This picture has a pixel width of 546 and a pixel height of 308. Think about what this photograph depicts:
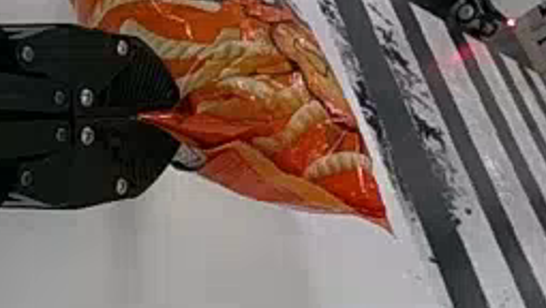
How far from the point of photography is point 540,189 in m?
3.536

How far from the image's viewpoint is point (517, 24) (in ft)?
18.931

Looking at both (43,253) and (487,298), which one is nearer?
(43,253)

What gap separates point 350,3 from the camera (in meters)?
2.510

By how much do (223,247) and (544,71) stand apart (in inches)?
256.14

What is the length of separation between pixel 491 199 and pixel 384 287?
2608 mm

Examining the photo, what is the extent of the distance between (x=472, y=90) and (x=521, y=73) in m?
2.091

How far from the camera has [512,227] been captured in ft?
9.123

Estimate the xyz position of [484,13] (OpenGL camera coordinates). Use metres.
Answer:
(1.936, 1.280, -3.971)

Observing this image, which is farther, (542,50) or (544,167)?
(542,50)

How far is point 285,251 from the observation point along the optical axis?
372 mm

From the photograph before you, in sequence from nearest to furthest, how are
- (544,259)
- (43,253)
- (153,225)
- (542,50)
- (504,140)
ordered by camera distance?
1. (43,253)
2. (153,225)
3. (544,259)
4. (504,140)
5. (542,50)

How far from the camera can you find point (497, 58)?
4479 millimetres

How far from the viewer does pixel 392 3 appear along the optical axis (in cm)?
299.4

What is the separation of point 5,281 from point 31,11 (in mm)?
165

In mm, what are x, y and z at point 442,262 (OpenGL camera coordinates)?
(748, -477, -2027)

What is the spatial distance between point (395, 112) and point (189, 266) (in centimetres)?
214.1

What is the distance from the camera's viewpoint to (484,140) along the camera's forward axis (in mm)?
3112

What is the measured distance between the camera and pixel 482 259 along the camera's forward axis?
91.00 inches

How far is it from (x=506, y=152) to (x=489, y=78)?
87.2 centimetres

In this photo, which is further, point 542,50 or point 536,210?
point 542,50

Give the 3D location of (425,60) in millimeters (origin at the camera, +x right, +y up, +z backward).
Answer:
(1003, 614, -2940)

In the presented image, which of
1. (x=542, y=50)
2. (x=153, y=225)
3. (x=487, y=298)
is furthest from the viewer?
(x=542, y=50)
